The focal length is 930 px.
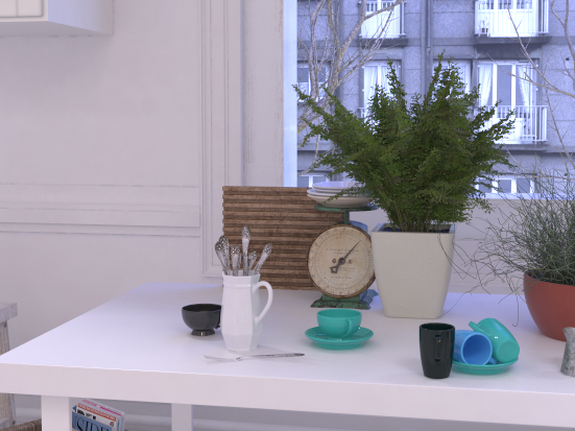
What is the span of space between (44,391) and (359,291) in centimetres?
70

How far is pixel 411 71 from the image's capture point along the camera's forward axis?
18.4ft

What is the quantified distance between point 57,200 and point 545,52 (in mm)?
3724

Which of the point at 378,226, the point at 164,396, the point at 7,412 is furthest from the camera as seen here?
the point at 7,412

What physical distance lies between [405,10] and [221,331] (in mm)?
4328

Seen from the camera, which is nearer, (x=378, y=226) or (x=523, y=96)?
(x=378, y=226)

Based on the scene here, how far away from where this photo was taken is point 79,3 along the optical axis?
2.28m

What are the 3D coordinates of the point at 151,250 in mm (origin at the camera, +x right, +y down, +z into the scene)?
(-369, 96, 2536)

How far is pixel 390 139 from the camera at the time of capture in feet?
5.73

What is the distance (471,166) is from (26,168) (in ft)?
4.38

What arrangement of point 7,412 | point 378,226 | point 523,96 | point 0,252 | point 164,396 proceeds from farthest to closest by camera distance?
point 523,96 > point 0,252 > point 7,412 > point 378,226 > point 164,396

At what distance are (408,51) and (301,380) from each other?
443cm

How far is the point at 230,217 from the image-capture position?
216 centimetres

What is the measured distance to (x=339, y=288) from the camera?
195 cm

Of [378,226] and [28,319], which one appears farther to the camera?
[28,319]

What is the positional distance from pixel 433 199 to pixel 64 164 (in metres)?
1.18

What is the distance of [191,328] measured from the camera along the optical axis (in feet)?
5.58

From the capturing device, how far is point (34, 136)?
2572 millimetres

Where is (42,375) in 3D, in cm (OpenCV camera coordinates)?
(-40, 26, 152)

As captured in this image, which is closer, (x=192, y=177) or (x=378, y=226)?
(x=378, y=226)

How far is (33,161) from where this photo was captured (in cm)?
258

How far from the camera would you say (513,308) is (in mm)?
1928

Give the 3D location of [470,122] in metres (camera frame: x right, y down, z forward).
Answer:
(0.35, -0.18, 1.74)
